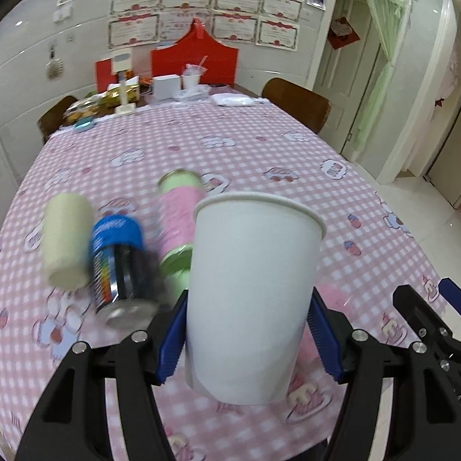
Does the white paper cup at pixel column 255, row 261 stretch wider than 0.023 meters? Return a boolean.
true
